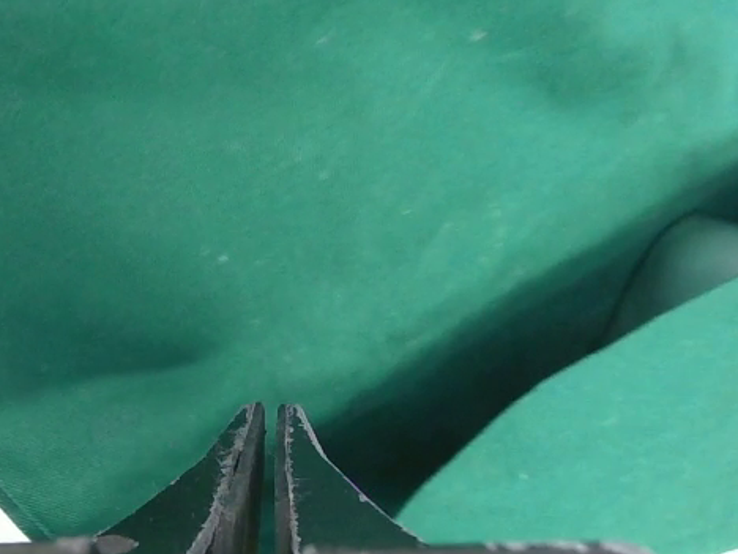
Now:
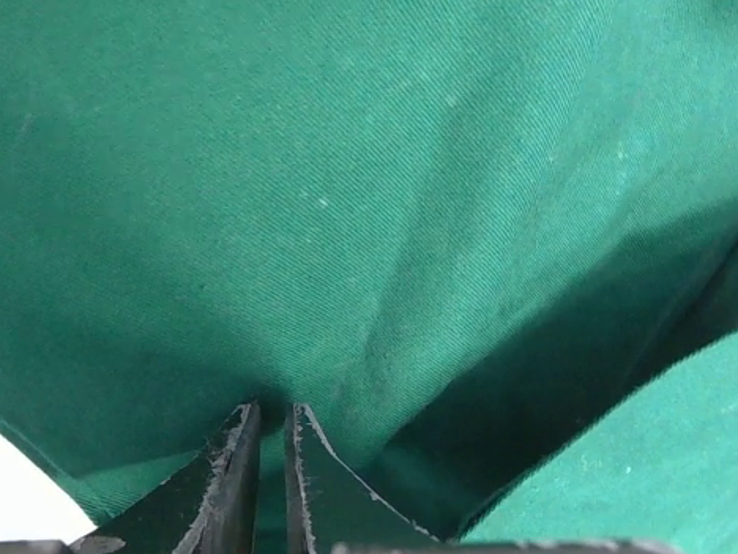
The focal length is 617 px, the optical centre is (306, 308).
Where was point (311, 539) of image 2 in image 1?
on the gripper
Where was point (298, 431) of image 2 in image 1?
on the gripper
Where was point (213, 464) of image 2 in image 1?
on the gripper
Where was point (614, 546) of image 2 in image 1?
on the gripper
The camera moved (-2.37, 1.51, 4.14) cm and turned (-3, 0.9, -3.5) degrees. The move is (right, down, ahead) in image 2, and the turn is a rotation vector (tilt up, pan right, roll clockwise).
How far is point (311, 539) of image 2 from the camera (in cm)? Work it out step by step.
Match in image 1: it moves with the camera, so can't triangulate
Estimated depth ≈ 7.3 cm
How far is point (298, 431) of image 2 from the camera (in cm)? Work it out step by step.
Match in image 1: it moves with the camera, so can't triangulate
Estimated depth ≈ 12.1 cm
